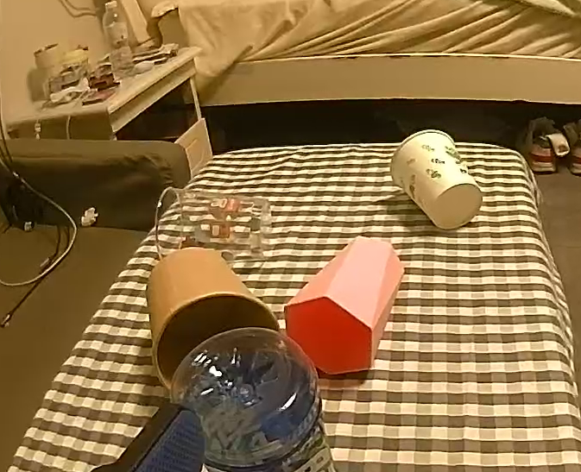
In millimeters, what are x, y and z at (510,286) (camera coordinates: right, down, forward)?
(175, 41, 399)

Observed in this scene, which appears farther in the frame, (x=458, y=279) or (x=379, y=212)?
(x=379, y=212)

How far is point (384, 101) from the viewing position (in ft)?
6.156

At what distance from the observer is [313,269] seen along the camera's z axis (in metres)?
0.469

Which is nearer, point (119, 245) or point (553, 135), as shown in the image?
point (119, 245)

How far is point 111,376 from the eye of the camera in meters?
0.401

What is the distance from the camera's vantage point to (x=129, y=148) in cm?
100.0

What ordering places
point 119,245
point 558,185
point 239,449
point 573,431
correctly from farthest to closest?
point 558,185
point 119,245
point 573,431
point 239,449

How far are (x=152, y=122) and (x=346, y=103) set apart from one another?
2.522 feet

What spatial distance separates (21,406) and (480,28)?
1.391 metres

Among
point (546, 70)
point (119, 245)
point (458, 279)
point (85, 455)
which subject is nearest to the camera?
point (85, 455)

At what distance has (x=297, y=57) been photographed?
1.548 meters

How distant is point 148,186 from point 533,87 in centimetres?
107.1

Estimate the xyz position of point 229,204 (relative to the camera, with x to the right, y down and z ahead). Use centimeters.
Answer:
(-5.5, -2.7, 47.0)

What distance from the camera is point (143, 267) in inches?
20.19

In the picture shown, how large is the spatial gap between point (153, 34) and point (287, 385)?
169.8cm

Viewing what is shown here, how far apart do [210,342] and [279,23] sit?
1.451 metres

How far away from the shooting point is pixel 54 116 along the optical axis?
1234 millimetres

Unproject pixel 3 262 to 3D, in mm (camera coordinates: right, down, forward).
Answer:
(-606, 47, 993)

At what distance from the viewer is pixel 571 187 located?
4.666 ft

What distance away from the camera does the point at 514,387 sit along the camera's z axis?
32.0 centimetres

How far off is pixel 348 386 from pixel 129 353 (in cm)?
18.5

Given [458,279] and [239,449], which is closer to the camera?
[239,449]
